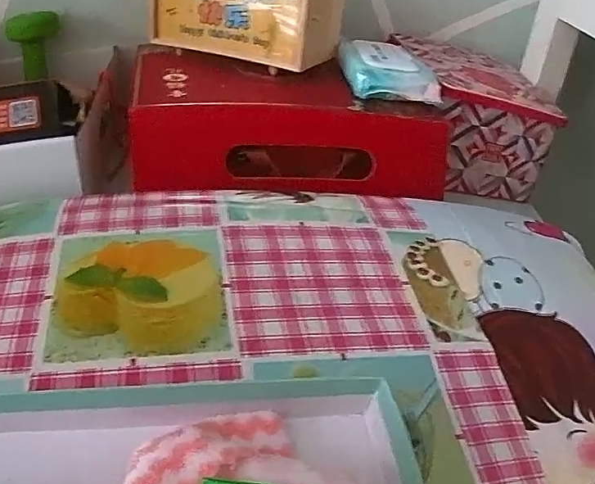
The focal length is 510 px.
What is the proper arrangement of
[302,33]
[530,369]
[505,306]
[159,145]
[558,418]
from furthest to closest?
[302,33]
[159,145]
[505,306]
[530,369]
[558,418]

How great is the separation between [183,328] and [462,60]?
0.572 m

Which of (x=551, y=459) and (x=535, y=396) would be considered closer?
(x=551, y=459)

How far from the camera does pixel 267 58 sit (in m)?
0.547

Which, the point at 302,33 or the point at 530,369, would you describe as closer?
the point at 530,369

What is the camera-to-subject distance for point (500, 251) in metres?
0.411

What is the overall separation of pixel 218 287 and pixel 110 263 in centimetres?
7.9

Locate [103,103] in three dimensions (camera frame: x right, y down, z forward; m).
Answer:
(-0.200, -0.161, 0.509)

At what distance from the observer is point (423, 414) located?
274 mm

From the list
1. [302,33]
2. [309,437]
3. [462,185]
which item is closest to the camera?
[309,437]

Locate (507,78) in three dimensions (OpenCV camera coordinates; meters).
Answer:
(0.297, -0.249, 0.653)

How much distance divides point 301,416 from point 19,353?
17.3cm

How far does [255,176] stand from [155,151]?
10.0 centimetres

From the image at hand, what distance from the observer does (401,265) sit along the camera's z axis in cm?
37.6

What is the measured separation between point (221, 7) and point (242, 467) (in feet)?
1.667

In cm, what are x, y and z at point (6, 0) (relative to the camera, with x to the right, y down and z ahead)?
(-37.5, -37.5, 57.0)

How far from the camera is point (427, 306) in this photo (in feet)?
1.136

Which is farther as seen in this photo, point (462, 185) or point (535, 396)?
point (462, 185)

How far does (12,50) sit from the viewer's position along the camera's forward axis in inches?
24.19

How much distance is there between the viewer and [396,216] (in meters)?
0.431

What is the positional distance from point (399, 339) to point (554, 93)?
22.80 inches

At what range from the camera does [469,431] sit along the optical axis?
270 mm

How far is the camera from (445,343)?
0.321m
